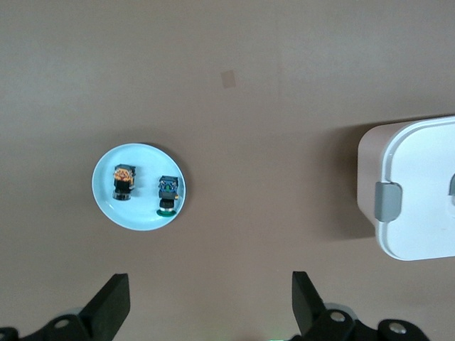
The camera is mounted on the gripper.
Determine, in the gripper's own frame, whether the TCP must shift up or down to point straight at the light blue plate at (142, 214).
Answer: You'd move down.
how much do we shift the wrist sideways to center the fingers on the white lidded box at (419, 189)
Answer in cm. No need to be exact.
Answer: That's 30 cm to the right.
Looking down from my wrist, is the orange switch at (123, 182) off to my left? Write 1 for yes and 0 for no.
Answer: 1
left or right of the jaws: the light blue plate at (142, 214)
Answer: Left, I think.
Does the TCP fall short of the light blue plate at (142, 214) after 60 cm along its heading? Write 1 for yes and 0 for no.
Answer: 0
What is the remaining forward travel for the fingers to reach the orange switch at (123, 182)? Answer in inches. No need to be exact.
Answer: Still 14 in.
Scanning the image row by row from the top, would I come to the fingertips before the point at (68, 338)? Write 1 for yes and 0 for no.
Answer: 1.
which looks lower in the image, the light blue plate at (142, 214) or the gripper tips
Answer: In the image, the gripper tips appear lower than the light blue plate at (142, 214).
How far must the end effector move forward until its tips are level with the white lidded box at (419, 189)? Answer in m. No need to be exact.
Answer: Approximately 0.26 m.
